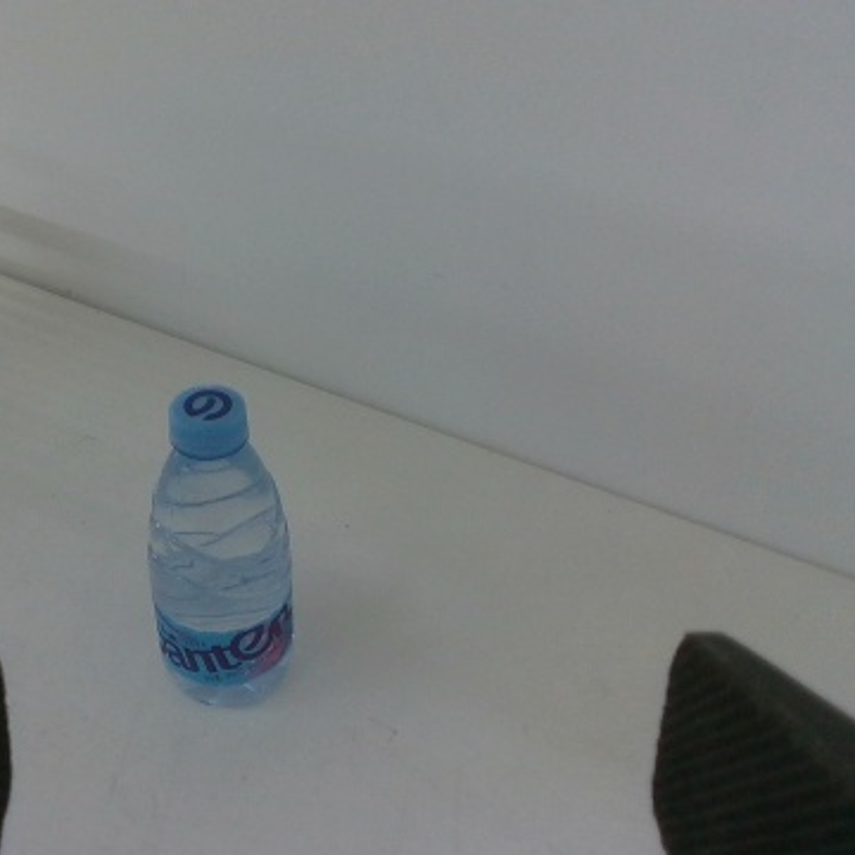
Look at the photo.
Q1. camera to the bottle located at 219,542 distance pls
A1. 44.2 centimetres.

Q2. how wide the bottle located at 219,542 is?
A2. 6.0 centimetres.

